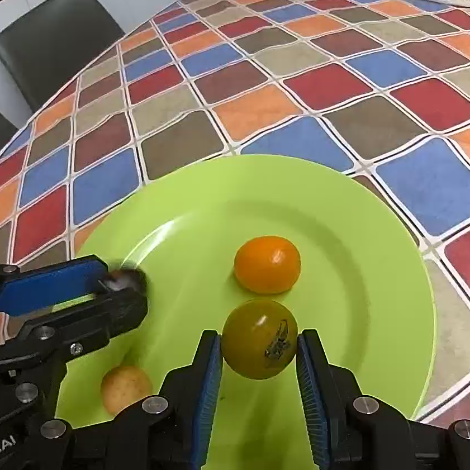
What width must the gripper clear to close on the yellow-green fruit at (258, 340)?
around 2.6 centimetres
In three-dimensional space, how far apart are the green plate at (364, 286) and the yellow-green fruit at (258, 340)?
around 8.1 centimetres
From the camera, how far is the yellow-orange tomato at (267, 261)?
around 17.0 centimetres
